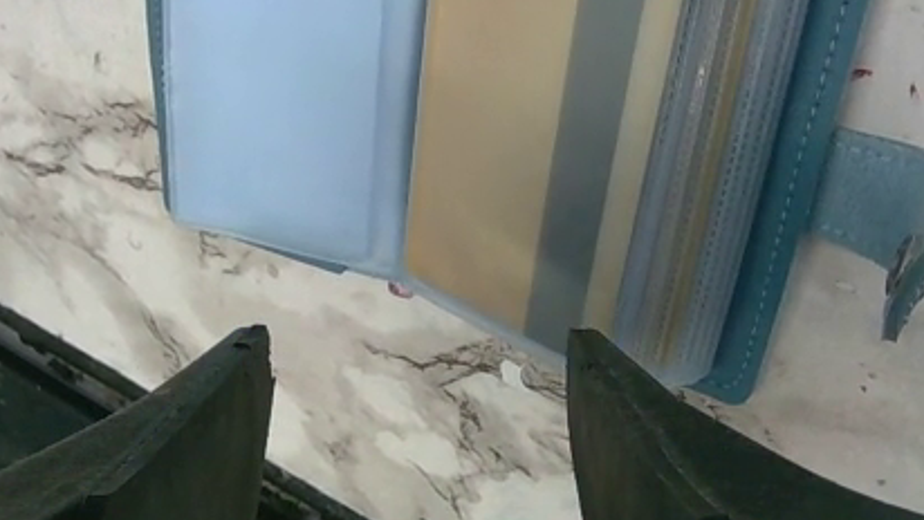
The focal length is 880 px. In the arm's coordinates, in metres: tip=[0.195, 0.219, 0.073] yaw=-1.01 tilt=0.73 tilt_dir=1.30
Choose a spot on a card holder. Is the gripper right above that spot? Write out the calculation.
Card holder: at (842, 25)
Where the gripper would land: (521, 270)
Offset right in the picture ≈ 0.052 m
Offset up in the picture ≈ 0.050 m
Picture right, in the arm's axes = (cos(yaw), sin(yaw)) = (cos(-1.01), sin(-1.01)) = (0.532, -0.847)
Picture up, in the arm's axes = (-sin(yaw), cos(yaw)) = (0.847, 0.532)
Move = offset right * picture right + offset up * picture up = 0.052 * (0.532, -0.847) + 0.050 * (0.847, 0.532) = (0.070, -0.017) m
Goal = tip + move = (0.195, 0.219) + (0.070, -0.017) = (0.265, 0.202) m
Length of the move = sqrt(0.070^2 + (-0.017)^2) = 0.072 m
Lined up (within 0.02 m)? 0.072 >= 0.02, so no
